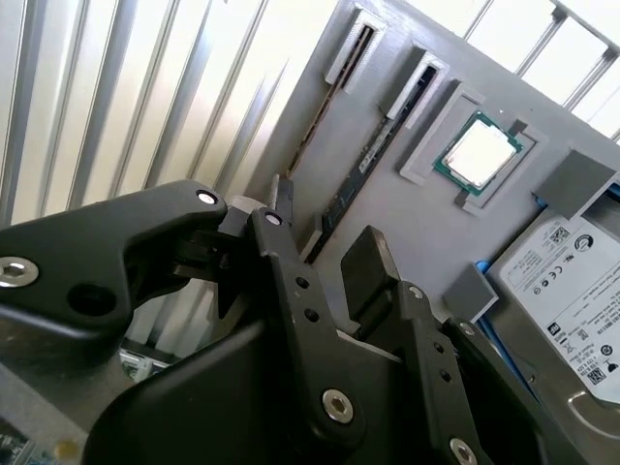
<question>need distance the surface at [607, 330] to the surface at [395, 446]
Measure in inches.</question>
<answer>6.7</answer>
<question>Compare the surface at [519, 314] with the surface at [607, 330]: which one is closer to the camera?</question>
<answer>surface at [607, 330]</answer>
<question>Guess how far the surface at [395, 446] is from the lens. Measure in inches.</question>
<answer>2.7</answer>
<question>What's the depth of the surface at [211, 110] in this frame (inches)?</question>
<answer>8.6</answer>
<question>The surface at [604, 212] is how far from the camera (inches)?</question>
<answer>8.1</answer>
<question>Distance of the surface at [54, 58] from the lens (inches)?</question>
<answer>8.1</answer>
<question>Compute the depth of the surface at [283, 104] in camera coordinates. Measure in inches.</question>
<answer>8.5</answer>
